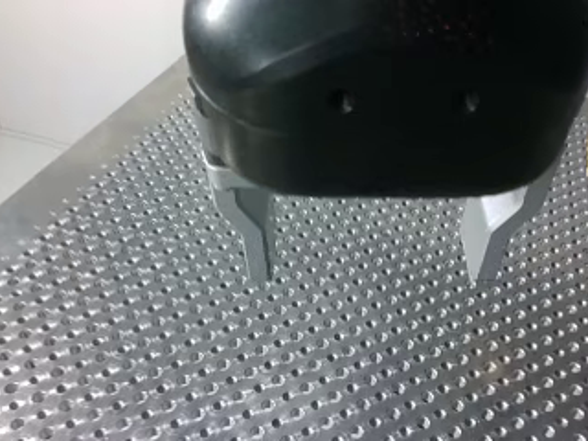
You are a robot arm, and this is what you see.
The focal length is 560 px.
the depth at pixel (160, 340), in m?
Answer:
Approx. 0.404 m.
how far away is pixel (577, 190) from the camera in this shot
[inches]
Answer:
Approx. 22.3 in.
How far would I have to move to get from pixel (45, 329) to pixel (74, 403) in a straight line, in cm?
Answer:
Approx. 7.2 cm.
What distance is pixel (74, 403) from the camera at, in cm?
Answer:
Approx. 36.4 cm.
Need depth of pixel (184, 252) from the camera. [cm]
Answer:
Approx. 47.4 cm.
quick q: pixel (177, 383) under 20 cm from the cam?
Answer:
No.
